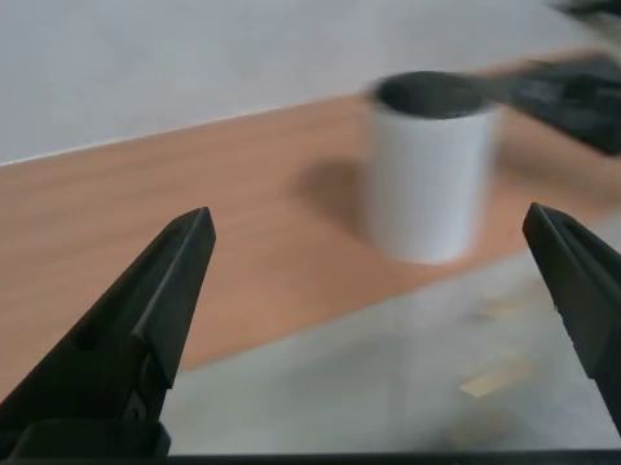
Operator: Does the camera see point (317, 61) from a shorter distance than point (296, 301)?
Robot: No
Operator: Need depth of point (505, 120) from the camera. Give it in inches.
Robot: Approx. 30 in
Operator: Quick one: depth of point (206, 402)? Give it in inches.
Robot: Approx. 18 in
